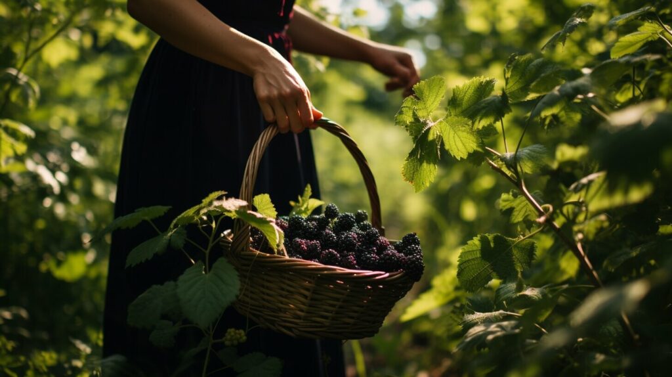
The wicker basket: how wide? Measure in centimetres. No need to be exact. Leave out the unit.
25
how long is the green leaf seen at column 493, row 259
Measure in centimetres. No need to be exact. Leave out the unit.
11
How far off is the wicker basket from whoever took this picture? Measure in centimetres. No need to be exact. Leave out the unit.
96
